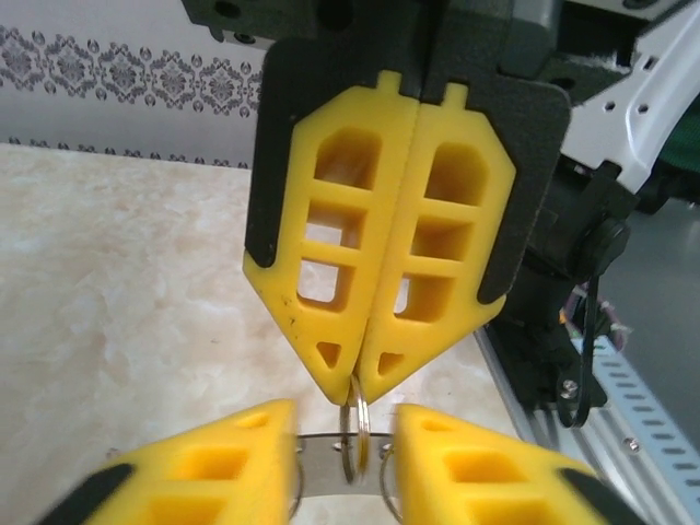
Estimate the camera's range to the spot at (143, 111).
A) 0.339m
B) 0.558m
B)
How far off is the spot at (623, 319) from the spot at (650, 308)?
A) 0.081m
B) 0.048m
B)
What's the 3D distance the spot at (364, 19) to the spot at (222, 177)?
A) 0.874m
B) 0.467m
B)
What's the z-distance of the spot at (364, 19) from the camera?
A) 0.035m
B) 0.070m
C) 0.139m
B)
Which of the spot at (623, 319) and the spot at (222, 177) is the camera farther from?
A) the spot at (222, 177)
B) the spot at (623, 319)
A)
Based on this photo, what's the distance between the spot at (676, 199) and the spot at (663, 73)?
A) 0.551m
B) 1.082m
A)
Which is closest to the camera between the spot at (676, 199) and the spot at (650, 308)?
A) the spot at (650, 308)
B) the spot at (676, 199)
A)
